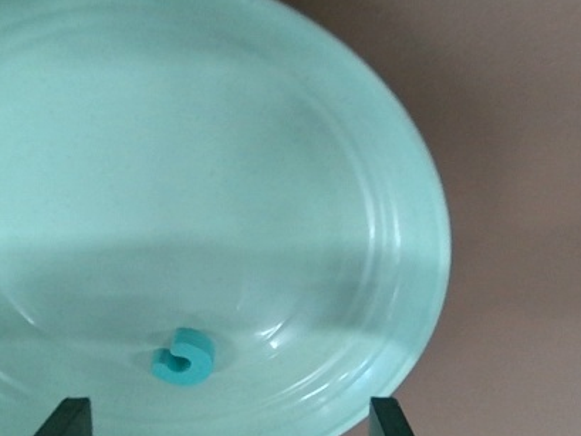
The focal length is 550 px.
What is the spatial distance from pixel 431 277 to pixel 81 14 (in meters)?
0.130

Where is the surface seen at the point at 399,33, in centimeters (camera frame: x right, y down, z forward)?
(3.2, -5.5, 16.3)

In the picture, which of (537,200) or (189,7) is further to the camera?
(537,200)

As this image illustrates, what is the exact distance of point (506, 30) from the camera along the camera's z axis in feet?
0.543

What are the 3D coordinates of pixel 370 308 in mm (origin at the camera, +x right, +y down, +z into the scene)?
(28, 33, 200)

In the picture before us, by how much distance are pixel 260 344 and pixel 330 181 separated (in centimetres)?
7.5

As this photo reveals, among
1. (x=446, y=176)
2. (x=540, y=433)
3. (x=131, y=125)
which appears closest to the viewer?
(x=131, y=125)

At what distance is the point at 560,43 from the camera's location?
0.169 metres

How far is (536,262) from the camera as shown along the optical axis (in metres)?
0.212

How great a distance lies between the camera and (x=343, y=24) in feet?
0.527

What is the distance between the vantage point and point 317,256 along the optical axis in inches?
7.71

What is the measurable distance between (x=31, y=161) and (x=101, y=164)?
0.072 ft

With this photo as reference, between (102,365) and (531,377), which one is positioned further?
(531,377)

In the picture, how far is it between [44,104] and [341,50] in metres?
0.090

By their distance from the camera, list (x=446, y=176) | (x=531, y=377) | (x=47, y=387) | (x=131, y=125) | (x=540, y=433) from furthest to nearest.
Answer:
(x=540, y=433)
(x=531, y=377)
(x=47, y=387)
(x=446, y=176)
(x=131, y=125)

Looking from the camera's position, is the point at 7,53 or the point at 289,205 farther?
the point at 289,205

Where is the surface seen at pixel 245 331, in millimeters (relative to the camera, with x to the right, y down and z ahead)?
(-18, 44, 212)

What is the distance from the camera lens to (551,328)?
0.756 ft

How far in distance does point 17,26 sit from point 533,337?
22.0 cm

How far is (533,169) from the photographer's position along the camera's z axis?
19.1 cm

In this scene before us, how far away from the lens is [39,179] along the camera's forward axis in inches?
6.84

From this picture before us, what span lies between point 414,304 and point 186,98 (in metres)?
0.100

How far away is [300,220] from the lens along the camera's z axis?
0.188m
